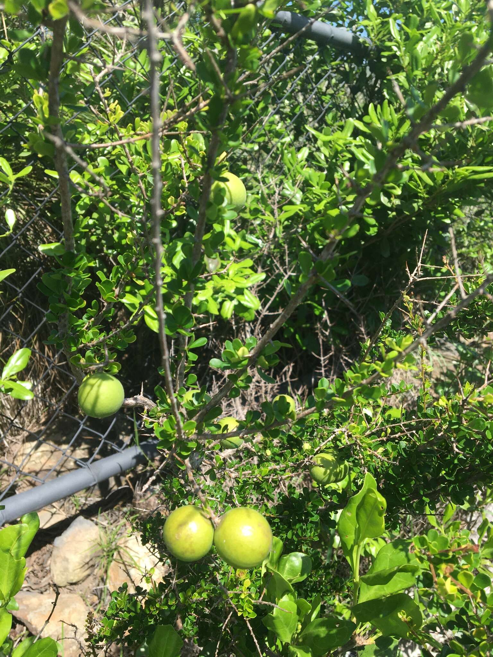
<question>Check whether the glossy green leaf at (390,615) measures more than 10 centimeters from side to side. Return a boolean.</question>
<answer>false</answer>
<question>which one is more distant the yellow-green fruit at (243,537) or the rock at (75,552)</question>
<answer>The rock, it's more distant.</answer>
<question>How wide should I open the fingers to get around the yellow-green fruit at (243,537), in centimetres?</question>
<answer>Around 7.2 centimeters, I'd say.</answer>
